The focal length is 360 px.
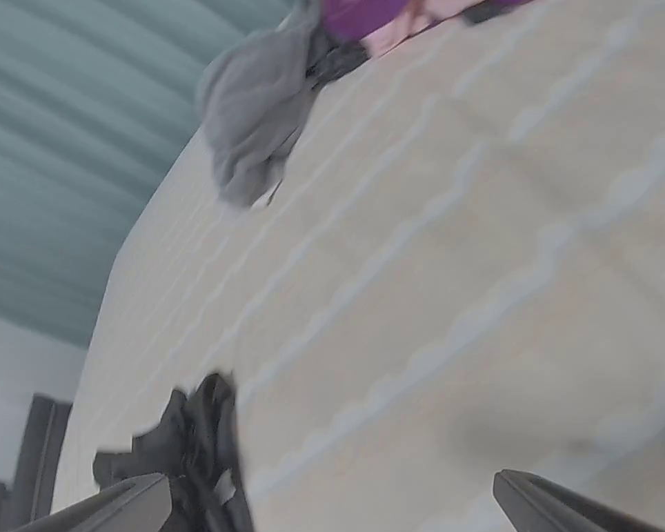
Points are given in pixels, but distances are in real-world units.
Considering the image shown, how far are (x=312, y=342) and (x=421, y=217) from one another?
110 mm

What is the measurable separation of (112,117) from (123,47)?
0.31 metres

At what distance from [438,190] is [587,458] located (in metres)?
0.17

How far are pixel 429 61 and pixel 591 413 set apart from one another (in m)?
0.30

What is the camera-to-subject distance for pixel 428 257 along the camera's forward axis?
0.663 ft

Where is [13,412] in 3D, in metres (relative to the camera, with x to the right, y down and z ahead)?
(-2.320, 1.000, 1.888)

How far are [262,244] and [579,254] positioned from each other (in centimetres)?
28.5

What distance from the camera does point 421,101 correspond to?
0.895 ft

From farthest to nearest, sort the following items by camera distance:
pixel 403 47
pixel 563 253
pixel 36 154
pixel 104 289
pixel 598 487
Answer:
pixel 104 289
pixel 36 154
pixel 403 47
pixel 563 253
pixel 598 487

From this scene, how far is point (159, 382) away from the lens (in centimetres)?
42.4

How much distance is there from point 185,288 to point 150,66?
4.196ft

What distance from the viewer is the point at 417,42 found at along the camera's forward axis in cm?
32.4

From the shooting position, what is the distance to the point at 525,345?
14.0 cm

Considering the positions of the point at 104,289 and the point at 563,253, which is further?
the point at 104,289

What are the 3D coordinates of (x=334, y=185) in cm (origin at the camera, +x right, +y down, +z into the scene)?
(0.2, -7.1, 31.1)

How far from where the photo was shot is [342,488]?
171 mm

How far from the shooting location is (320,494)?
0.589 ft

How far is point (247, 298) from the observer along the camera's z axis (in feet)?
1.11

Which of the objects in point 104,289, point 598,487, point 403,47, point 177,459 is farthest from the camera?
point 104,289

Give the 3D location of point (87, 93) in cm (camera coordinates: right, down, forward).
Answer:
(-102.7, -75.9, 126.8)

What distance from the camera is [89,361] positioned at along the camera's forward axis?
3.140ft

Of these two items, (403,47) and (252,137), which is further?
(252,137)

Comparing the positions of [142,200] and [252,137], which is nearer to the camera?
[252,137]
